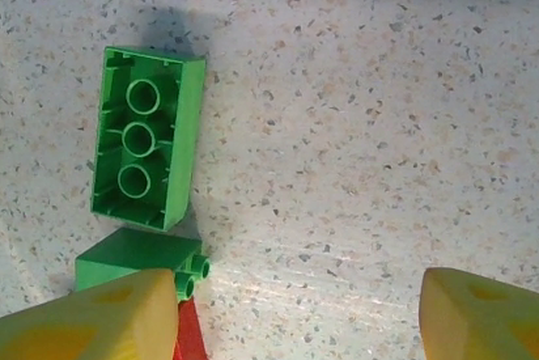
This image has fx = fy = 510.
> In the wrist camera image, which vertical direction is the small green lego at (128, 250) from the long green lego at (152, 92)? Reply with down or up.
down
> If the gripper moves to the left, does it get farther from the small green lego at (128, 250)?
no
> Would the long green lego at (152, 92) need to travel left to come in line with the gripper, which stays still?
no
